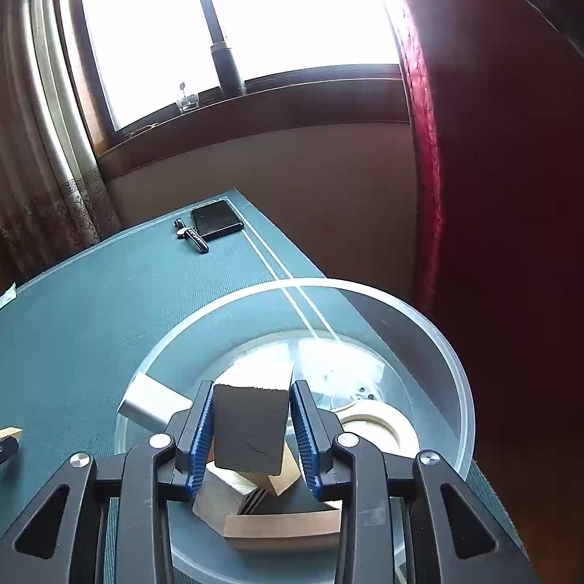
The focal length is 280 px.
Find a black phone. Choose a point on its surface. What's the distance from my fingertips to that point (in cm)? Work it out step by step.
Where the fingertips would meet: at (258, 391), depth ≈ 12.9 cm
Black phone: at (215, 219), depth ≈ 45.3 cm
Ahead = object depth - fingertip depth = 45.3 - 12.9 = 32.4 cm
Right of the fingertips ≈ -7.1 cm
Down from the fingertips ≈ -20.0 cm
Distance = √(ahead² + right² + down²) = √(32.4² + (-7.1)² + (-20.0)²) = 38.7 cm
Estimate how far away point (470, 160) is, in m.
0.261
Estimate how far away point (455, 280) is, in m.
0.386
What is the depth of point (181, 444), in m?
0.074
